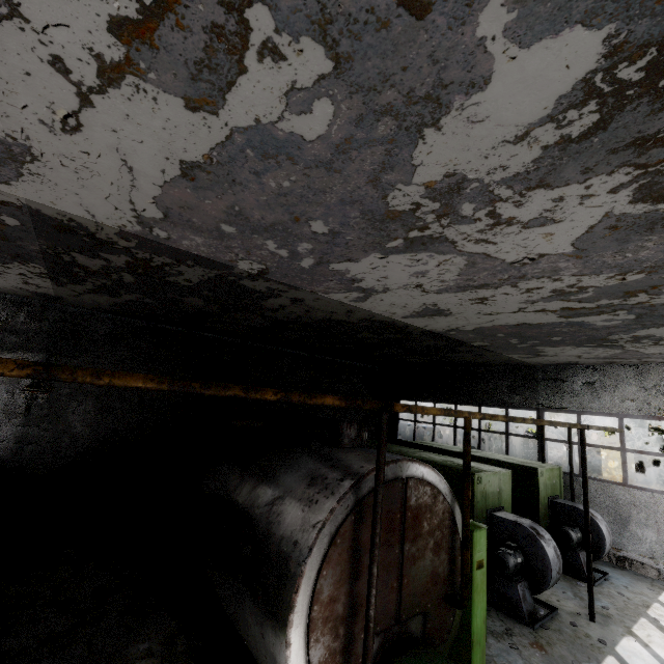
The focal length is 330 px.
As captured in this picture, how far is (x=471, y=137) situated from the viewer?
116 inches

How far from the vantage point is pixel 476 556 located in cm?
606

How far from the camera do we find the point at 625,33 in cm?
206

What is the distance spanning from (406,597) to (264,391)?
13.0 feet

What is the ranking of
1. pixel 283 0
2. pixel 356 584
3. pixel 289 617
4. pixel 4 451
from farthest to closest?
pixel 4 451, pixel 356 584, pixel 289 617, pixel 283 0

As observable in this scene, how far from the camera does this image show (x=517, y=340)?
10359mm

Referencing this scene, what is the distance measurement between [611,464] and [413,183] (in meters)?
35.5

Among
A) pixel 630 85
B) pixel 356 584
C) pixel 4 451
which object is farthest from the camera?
pixel 4 451

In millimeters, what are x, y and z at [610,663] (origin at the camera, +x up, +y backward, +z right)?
(-6548, -6559, 5503)

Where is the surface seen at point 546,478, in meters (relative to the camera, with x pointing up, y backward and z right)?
(-5.07, -11.46, 7.40)

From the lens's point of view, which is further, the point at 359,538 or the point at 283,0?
the point at 359,538

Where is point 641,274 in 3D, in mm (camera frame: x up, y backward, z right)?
(898, -5180, 4832)

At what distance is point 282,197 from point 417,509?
4.96 metres

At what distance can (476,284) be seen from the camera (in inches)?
246

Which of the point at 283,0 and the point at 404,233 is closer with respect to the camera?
the point at 283,0

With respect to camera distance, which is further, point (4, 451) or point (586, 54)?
point (4, 451)

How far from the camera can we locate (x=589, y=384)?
13.0 meters

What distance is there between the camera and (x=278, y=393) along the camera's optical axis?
11.5 feet

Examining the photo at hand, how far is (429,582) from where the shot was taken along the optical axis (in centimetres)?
515

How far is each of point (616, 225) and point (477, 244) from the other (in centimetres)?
155

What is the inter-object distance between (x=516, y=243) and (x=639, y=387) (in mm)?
11482

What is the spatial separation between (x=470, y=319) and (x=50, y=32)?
849cm

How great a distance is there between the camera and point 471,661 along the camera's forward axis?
223 inches
